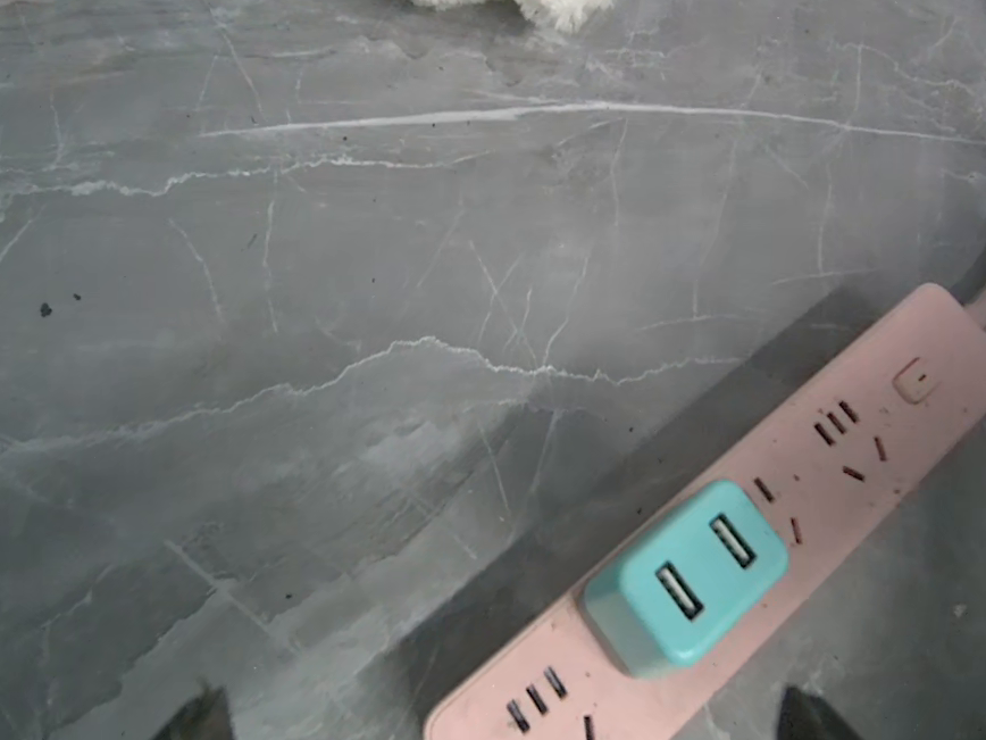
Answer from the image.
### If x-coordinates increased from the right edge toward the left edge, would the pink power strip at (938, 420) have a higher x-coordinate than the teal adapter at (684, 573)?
no

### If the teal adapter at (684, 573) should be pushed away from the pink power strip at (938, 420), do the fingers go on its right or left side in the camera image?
right

